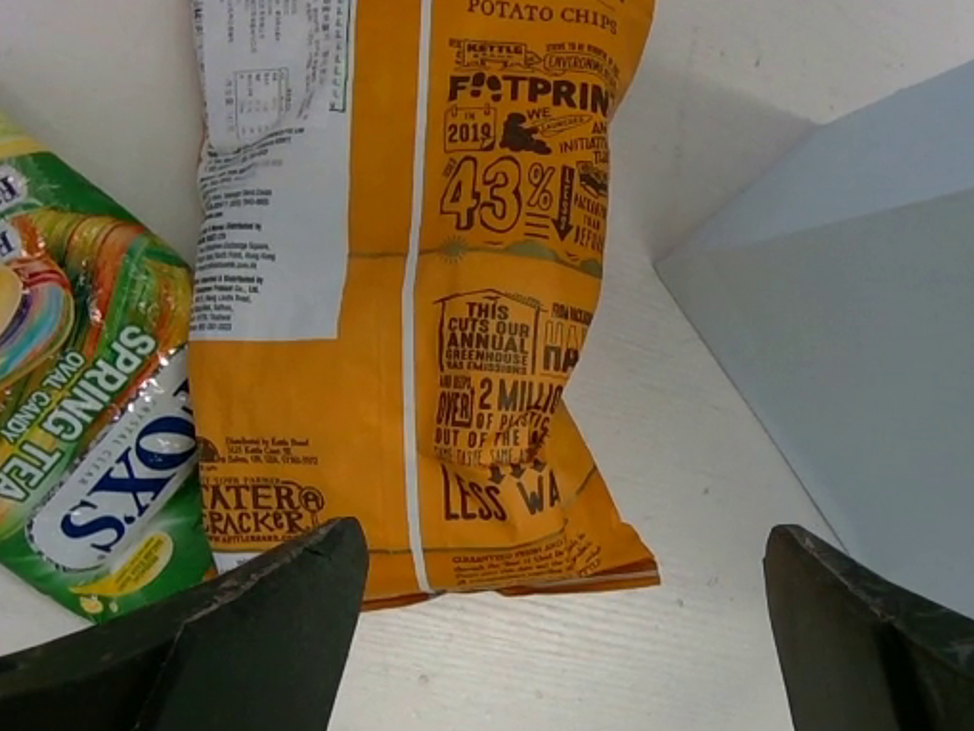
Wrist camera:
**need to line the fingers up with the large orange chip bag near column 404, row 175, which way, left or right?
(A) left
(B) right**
(A)

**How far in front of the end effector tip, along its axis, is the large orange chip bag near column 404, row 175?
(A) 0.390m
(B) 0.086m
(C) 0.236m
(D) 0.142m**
(D)

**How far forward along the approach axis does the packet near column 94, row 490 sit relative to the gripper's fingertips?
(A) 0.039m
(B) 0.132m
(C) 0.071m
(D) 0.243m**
(C)

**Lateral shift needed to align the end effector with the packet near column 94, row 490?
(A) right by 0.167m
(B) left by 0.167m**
(B)

